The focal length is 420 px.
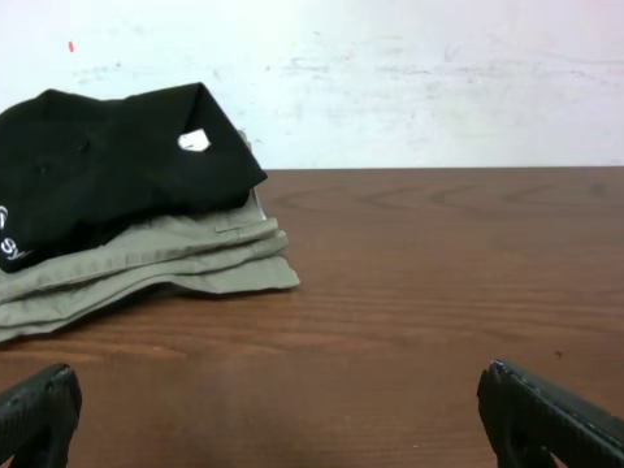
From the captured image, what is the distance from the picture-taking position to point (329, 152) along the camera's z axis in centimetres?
60.7

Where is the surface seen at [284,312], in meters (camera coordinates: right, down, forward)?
(-0.024, 0.067, 0.358)

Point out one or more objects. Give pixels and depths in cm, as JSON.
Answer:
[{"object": "tiny white logo", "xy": [0, 219], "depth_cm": 29.2}]

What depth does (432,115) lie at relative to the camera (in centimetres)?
60.1

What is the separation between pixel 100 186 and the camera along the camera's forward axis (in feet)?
1.037

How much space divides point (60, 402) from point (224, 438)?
0.648 ft

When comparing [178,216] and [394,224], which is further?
[394,224]

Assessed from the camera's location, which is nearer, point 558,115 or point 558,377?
point 558,377

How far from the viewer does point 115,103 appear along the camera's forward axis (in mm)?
404

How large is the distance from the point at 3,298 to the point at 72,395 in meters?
0.252

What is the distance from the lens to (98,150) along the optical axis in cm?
33.4

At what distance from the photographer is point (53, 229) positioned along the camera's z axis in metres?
0.296

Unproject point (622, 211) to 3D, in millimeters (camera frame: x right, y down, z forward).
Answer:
(392, -29, 561)

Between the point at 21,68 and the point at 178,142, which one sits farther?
the point at 21,68

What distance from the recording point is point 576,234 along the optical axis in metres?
0.505

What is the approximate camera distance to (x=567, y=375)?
0.323m

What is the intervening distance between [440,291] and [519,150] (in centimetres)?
36.1

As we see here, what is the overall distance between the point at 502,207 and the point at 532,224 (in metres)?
0.044
